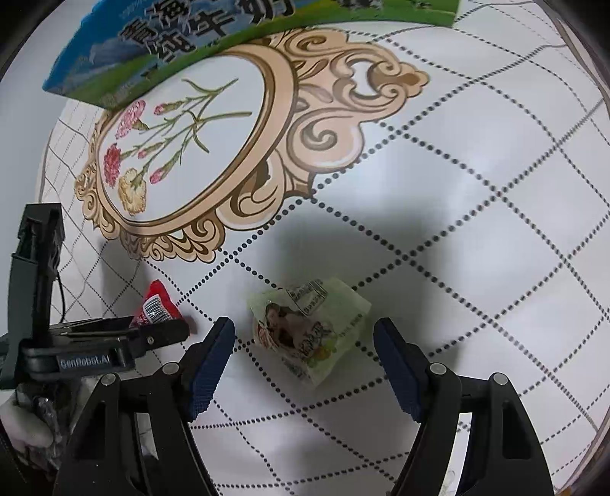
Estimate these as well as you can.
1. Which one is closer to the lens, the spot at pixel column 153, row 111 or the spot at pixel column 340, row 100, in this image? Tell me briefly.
The spot at pixel column 340, row 100, it seems.
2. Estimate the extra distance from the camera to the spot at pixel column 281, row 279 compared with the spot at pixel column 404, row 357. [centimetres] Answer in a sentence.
The spot at pixel column 281, row 279 sits 4.8 cm further back.
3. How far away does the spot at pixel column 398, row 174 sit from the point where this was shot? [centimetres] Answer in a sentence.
That's 9.7 cm.
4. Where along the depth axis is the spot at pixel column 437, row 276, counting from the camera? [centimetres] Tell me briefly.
Maybe 9.8 cm.
